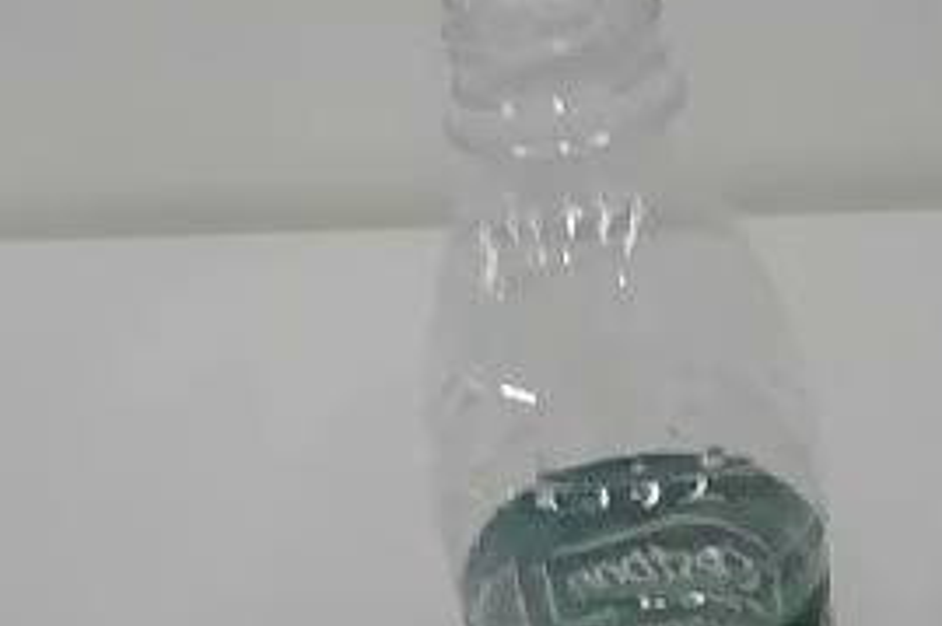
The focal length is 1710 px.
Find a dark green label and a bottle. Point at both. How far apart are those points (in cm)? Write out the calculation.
Dark green label: pixel (649, 620), depth ≈ 25.1 cm
Bottle: pixel (618, 403), depth ≈ 24.6 cm
Offset in the image plane ≈ 3.2 cm
Depth offset = 25.1 − 24.6 = 0.5 cm
Distance = √(offset in the image plane² + depth offset²) = √(3.2² + 0.5²) = 3.2 cm
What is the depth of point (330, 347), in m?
0.508
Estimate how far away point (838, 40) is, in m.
0.512
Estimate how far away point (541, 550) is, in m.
0.254
